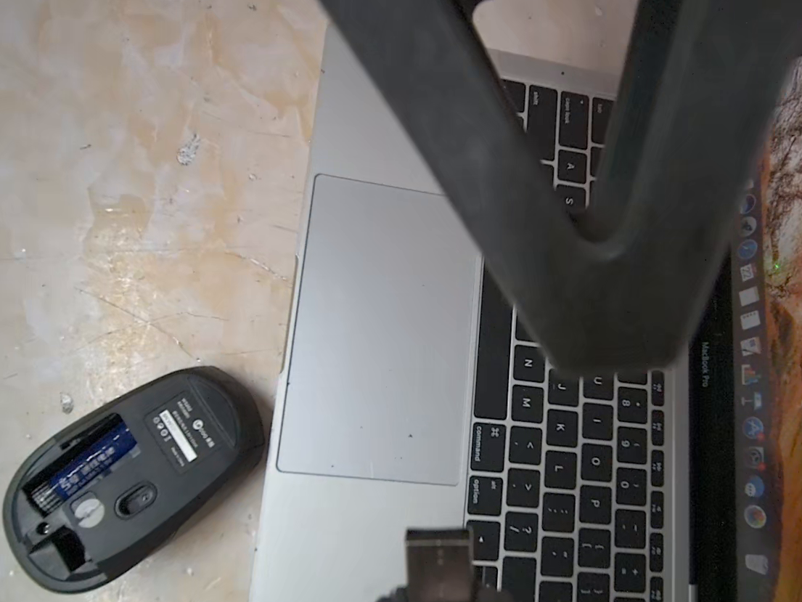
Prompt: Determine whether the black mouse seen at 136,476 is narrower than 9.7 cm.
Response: Yes.

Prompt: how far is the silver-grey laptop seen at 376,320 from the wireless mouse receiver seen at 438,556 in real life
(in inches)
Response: 6.3 in.

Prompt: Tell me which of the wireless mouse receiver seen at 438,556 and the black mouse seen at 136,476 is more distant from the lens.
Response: The black mouse.

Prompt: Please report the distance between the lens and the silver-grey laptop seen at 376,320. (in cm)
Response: 23.6 cm.

